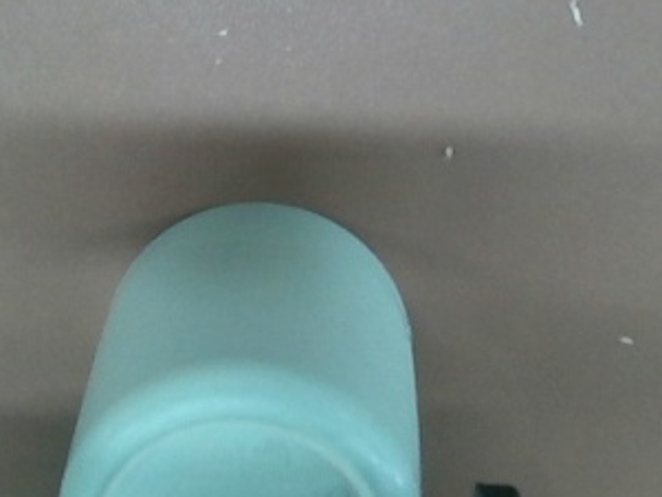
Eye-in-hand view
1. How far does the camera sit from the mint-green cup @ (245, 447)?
123 mm
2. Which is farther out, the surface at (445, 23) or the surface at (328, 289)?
the surface at (445, 23)
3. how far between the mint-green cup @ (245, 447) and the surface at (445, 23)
111 mm
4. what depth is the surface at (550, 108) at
197 mm
